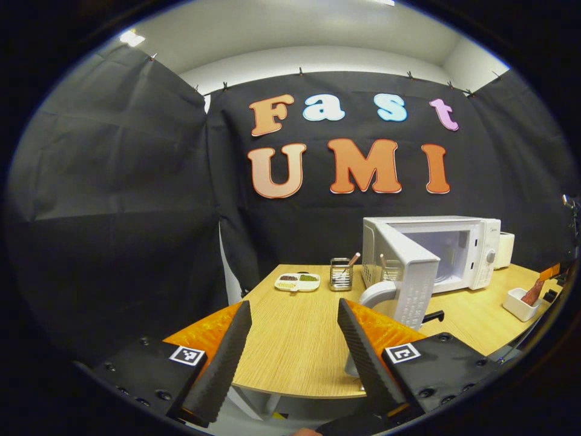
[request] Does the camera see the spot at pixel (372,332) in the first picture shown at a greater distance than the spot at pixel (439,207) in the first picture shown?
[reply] no
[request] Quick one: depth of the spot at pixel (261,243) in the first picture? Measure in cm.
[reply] 112.2 centimetres
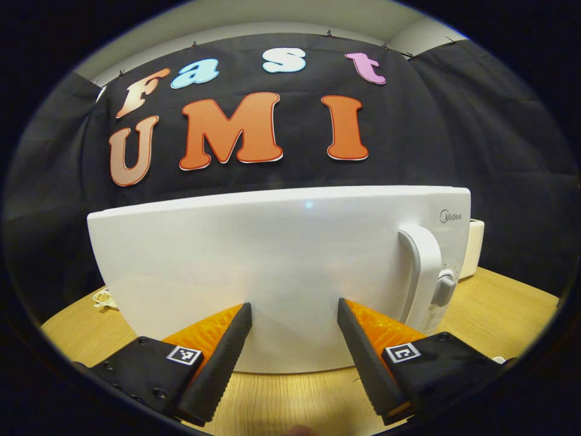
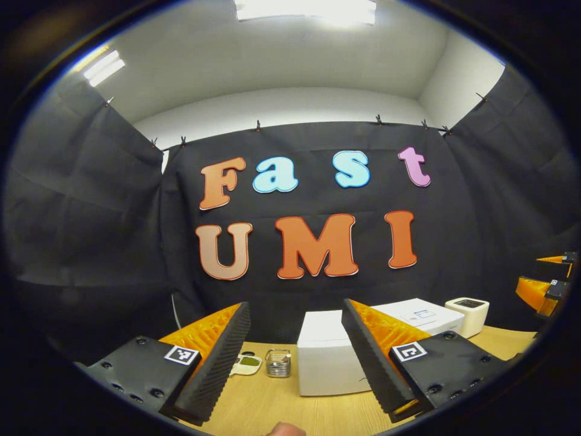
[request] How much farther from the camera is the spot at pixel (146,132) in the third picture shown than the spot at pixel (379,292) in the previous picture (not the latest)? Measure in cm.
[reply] 170.8 centimetres
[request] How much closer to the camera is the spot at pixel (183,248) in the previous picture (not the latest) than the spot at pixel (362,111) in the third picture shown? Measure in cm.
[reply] 149.4 centimetres
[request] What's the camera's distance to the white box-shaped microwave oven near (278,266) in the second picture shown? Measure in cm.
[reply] 14.1 centimetres
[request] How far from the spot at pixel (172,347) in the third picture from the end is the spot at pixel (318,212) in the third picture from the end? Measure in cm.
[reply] 94.1 centimetres
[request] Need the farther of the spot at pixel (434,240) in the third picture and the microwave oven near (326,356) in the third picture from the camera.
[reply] the spot at pixel (434,240) in the third picture
